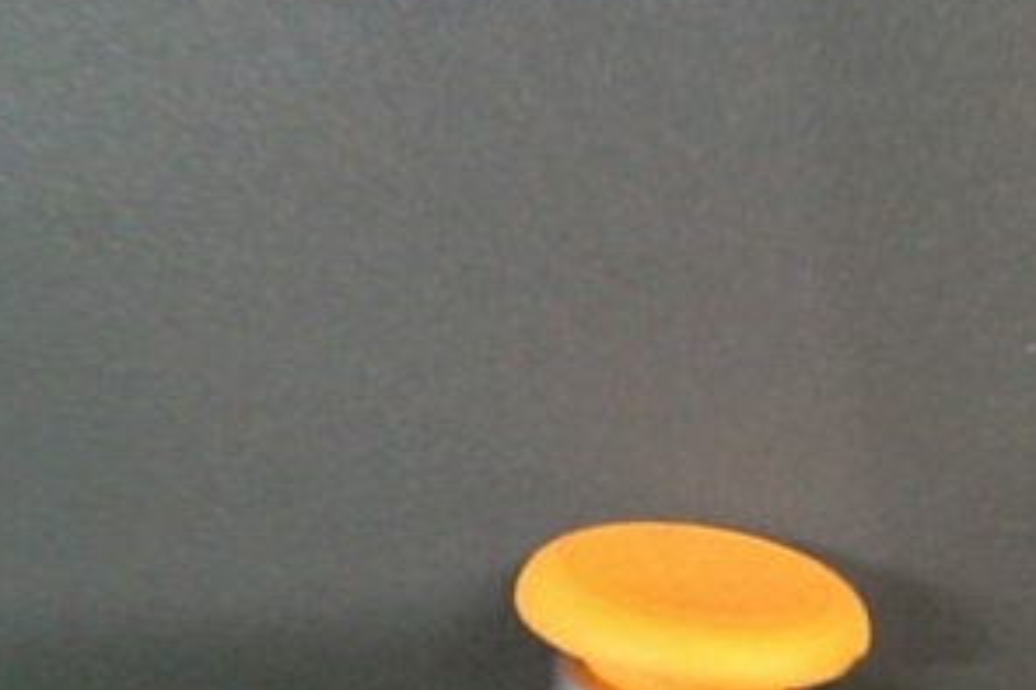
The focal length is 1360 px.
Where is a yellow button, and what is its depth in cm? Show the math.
Location: (694, 621)
Endpoints: (526, 621), (869, 621)
Apparent size = 869 - 526 = 343 px
Actual size ≈ 4.0 cm
Distance = focal length · actual size / apparent size = 1360 · 4.0 / 343 = 15.9 cm
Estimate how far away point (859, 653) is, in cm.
15.7
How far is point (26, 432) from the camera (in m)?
0.171
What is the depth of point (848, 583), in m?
0.170
